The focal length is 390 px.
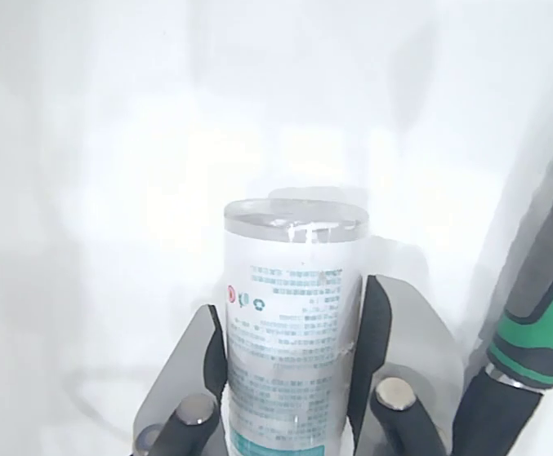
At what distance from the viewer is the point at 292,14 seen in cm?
11.7

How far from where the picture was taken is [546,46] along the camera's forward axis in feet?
0.332

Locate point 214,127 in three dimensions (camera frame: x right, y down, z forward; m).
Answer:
(-0.020, -0.030, 0.130)

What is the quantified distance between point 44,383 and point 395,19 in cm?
20.0

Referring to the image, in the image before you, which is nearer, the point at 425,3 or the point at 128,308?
the point at 425,3

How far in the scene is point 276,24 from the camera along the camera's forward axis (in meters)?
0.119

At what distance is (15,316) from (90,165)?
0.266 ft

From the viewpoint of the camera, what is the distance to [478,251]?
117 mm

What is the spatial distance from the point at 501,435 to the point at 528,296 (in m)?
0.048

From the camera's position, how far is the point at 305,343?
95 mm

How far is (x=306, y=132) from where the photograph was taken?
123mm

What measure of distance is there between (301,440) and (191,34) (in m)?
0.122

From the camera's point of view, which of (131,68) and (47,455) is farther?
(47,455)

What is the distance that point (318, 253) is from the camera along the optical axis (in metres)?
0.092

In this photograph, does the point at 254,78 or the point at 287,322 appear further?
the point at 254,78

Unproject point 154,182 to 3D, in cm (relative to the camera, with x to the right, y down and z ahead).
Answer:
(-4.1, -1.4, 14.0)

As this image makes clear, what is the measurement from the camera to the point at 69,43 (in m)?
0.137

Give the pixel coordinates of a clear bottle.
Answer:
(286, 340)
